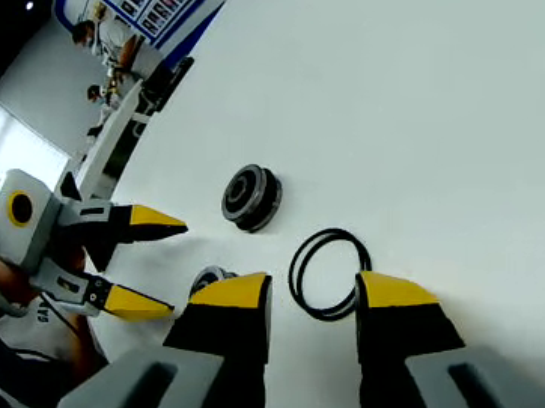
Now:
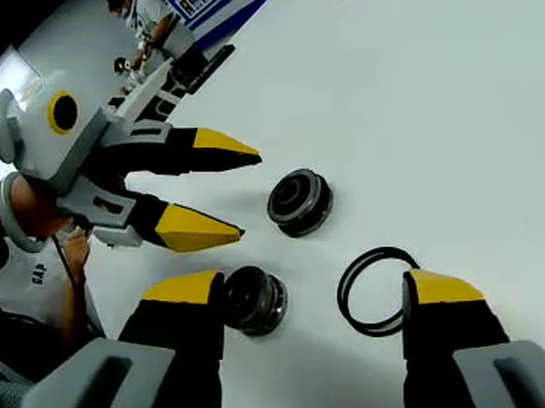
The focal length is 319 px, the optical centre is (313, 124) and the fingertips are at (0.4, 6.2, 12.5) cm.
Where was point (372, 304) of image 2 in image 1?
[324, 289]
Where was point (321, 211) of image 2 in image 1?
[271, 203]
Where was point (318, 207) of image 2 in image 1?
[266, 199]
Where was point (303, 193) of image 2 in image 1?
[249, 187]
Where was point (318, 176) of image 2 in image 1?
[264, 170]
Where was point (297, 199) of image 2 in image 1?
[244, 194]
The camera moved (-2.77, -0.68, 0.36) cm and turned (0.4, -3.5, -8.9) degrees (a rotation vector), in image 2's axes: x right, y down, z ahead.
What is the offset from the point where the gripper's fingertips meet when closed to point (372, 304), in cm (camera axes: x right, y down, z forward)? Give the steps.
In image 1: (324, 289)
Lens distortion: too large to triangulate
Depth ≈ 13.3 cm
Right of the camera ≈ 2.8 cm
Down from the camera ≈ 8.6 cm
From the fingertips = (right, down, depth) - fingertips = (2.8, 8.6, 13.3) - (0.4, 6.2, 12.5) = (2.4, 2.4, 0.8) cm
Between the fingers? no
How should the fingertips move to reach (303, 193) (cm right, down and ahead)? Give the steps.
In image 1: (249, 187)
Lens distortion: small
Without the rotation = (249, 187) rotated by (-0.4, 3.5, 8.9) degrees = (260, 180)
Disparity in x = 260 - 303 = -43 px
Pixels from centre = 260 - 313 = -53 px
Depth = (focal length · move right - pixels from centre · move ahead) / disparity = (319 · (-2.77) - (-53) · 0.36) / (-43) = (-883.63 - (-19.08)) / (-43) = -864.55 / (-43) = 20.1 cm
Right of the camera = (x - centre x) · depth / focal length = (303 - 313) · 20.1 / 319 = -0.6 cm
Down from the camera = (y - centre y) · depth / focal length = (193 - 124) · 20.1 / 319 = 4.3 cm
From the fingertips = (right, down, depth) - fingertips = (-0.6, 4.3, 20.1) - (0.4, 6.2, 12.5) = (-1.0, -1.9, 7.6) cm
Between the fingers? no
